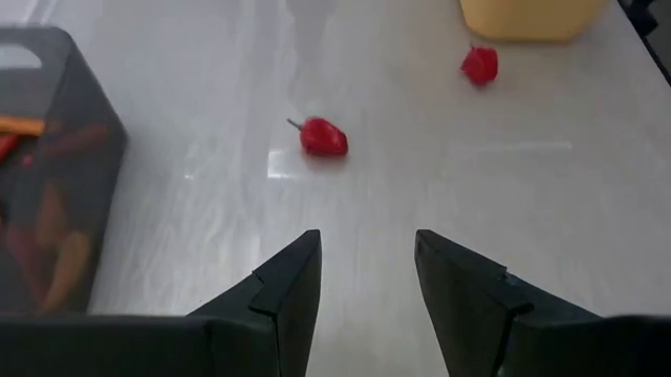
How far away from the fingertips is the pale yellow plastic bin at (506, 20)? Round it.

31 cm

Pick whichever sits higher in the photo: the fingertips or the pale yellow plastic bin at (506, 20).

the pale yellow plastic bin at (506, 20)

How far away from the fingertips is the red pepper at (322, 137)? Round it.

16 cm

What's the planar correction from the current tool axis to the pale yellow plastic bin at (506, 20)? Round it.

right by 15 cm and up by 10 cm

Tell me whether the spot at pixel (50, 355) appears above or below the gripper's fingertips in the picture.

below

